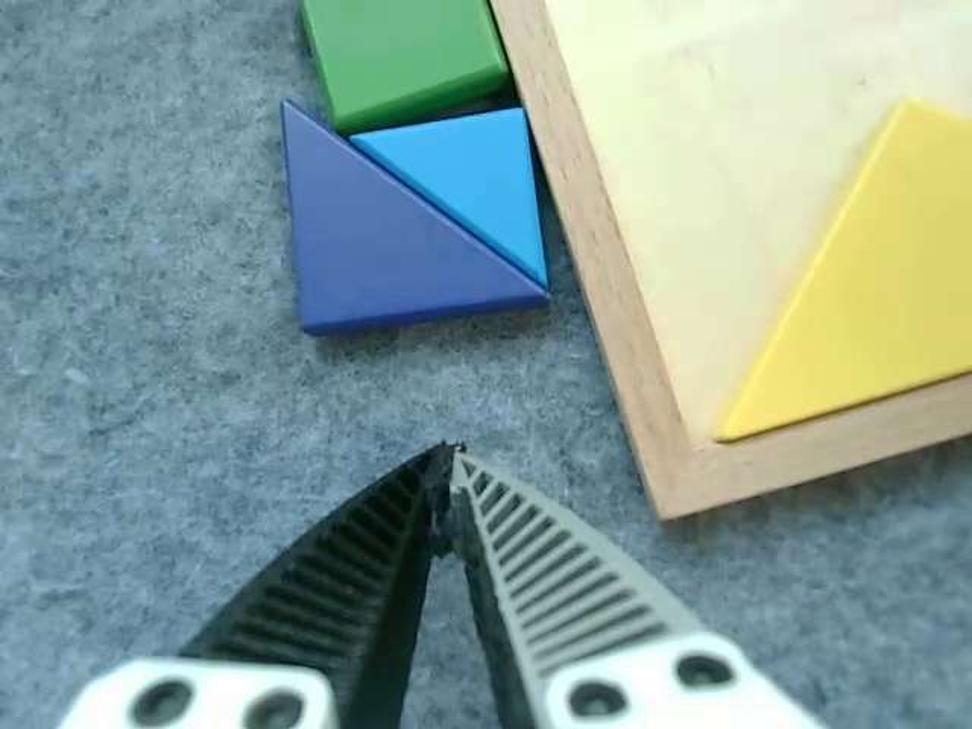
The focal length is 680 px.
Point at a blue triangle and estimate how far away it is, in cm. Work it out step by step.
Pixel: (471, 163)
Endpoints: (448, 211), (523, 112)
Span in the image = √((523 - 448)² + (211 - 112)²) = 124 px
Real span ≈ 2.3 cm
Distance from the camera = focal length × real span / span in the image = 680 × 2.3 / 124 = 12.6 cm
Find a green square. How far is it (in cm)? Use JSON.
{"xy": [400, 61], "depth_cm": 13.0}
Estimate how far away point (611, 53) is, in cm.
13.1
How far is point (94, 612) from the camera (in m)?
0.140
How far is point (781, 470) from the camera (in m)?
0.117
